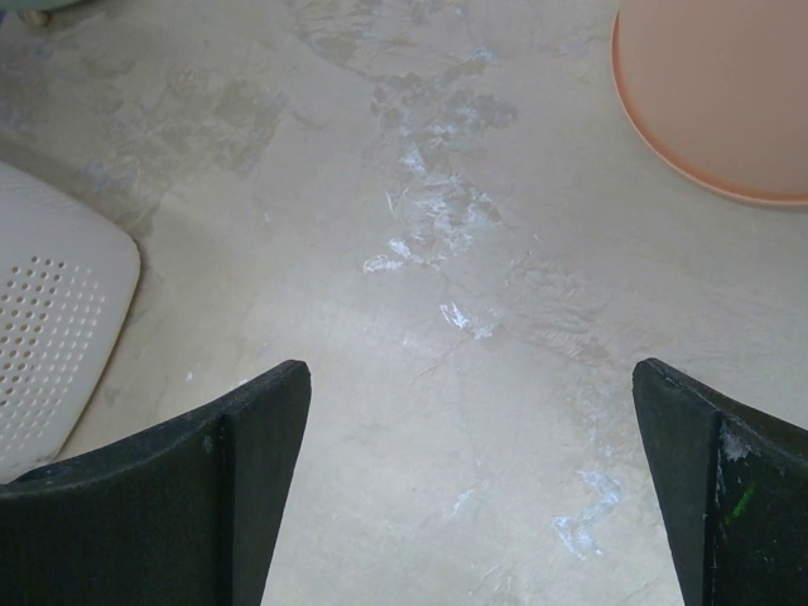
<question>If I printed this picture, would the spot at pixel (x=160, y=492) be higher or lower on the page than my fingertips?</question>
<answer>Lower</answer>
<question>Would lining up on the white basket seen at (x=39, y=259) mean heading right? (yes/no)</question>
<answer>No</answer>
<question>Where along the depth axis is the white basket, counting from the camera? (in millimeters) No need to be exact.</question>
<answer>About 406 mm</answer>
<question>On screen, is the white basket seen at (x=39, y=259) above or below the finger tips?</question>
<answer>Above</answer>
